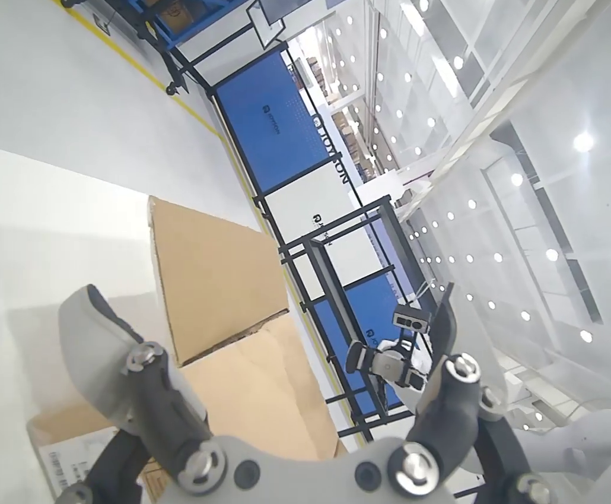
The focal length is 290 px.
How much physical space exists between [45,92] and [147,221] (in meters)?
1.307

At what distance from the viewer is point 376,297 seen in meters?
3.275

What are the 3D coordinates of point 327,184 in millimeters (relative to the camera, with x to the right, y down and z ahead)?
(256, -794, 3414)

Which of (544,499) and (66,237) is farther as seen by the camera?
(66,237)

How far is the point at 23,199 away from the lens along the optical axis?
0.299m

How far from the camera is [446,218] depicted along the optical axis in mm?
6211

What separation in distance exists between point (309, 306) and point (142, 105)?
2.505m

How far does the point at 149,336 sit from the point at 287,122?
3.553m

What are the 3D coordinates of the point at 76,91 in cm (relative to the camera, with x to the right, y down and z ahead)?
(-115.6, -81.3, 142.6)

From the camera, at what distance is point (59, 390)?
24.7cm

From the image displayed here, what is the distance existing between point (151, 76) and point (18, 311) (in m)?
2.751

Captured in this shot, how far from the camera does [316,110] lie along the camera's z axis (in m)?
3.441

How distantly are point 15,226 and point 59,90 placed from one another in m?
1.516

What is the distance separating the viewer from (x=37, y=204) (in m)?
0.312

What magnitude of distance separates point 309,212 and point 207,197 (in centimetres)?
137.0

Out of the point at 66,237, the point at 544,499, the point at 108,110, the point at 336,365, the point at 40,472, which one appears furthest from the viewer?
the point at 336,365

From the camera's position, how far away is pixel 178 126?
8.035 ft

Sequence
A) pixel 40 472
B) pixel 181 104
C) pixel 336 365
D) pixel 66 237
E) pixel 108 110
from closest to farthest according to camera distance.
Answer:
pixel 40 472 → pixel 66 237 → pixel 108 110 → pixel 181 104 → pixel 336 365

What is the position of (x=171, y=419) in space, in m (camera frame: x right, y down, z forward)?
(-0.031, 0.038, 0.061)

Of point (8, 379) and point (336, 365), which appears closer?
point (8, 379)

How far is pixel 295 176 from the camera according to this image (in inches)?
137.71

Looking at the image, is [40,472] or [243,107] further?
[243,107]

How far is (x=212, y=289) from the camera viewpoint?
260mm
